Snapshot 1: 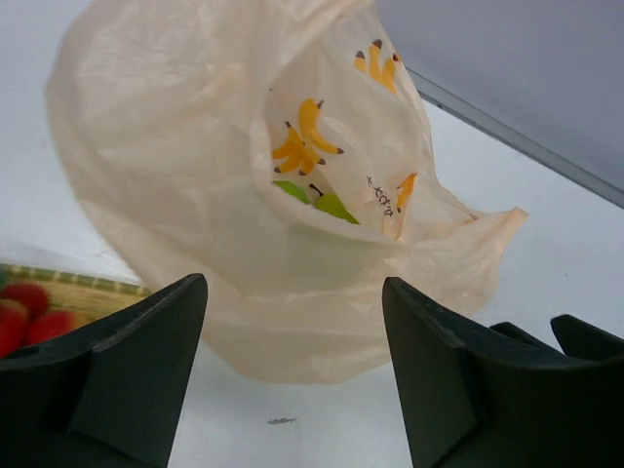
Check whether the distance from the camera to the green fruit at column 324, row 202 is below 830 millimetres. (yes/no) yes
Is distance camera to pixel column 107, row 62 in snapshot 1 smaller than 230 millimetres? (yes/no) no
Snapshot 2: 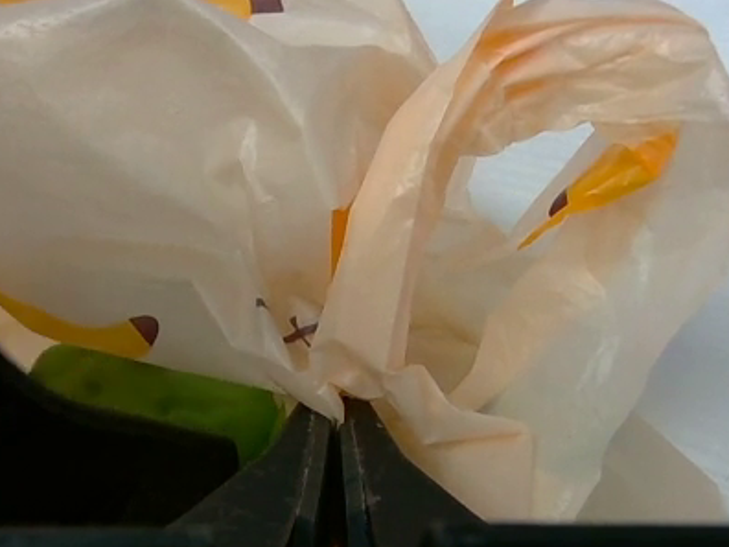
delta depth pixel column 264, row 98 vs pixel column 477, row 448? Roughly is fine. 25 millimetres
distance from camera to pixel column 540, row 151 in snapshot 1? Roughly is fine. 547 millimetres
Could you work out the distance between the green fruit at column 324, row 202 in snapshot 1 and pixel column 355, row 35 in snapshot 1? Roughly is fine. 139 millimetres
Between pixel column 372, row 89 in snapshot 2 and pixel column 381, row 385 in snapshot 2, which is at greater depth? pixel column 372, row 89 in snapshot 2
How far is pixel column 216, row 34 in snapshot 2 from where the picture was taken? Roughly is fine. 164 millimetres
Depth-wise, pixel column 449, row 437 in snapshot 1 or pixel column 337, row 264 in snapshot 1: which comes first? pixel column 449, row 437 in snapshot 1
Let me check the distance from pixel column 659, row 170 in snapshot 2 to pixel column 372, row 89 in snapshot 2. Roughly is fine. 64 millimetres
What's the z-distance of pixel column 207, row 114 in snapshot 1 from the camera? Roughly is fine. 300 millimetres
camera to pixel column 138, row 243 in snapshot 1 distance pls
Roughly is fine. 326 millimetres
